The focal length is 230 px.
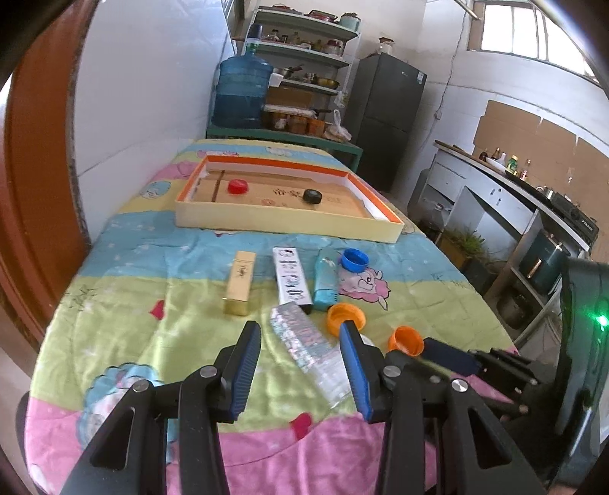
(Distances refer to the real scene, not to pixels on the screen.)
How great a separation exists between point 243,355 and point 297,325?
70 millimetres

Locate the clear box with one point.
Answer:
(310,345)

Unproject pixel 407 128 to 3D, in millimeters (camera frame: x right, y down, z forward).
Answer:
(1053, -1371, 1867)

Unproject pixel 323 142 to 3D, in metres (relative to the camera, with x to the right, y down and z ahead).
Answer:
(0.111, -0.621, 1.064)

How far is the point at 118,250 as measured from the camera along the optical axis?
191 millimetres

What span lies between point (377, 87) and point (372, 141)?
54.8cm

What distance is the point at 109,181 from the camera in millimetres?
216

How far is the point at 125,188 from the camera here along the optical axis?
0.266 m

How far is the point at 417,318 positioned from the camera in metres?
0.209

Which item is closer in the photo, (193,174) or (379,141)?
(193,174)

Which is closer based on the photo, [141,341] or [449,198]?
[141,341]

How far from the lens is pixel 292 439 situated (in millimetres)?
109

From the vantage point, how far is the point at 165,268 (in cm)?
18.9

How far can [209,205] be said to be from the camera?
232 mm

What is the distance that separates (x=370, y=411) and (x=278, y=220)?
0.745 ft

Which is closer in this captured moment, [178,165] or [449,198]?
[178,165]

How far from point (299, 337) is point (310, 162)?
0.591 metres

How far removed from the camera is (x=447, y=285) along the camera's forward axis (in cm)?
27.1
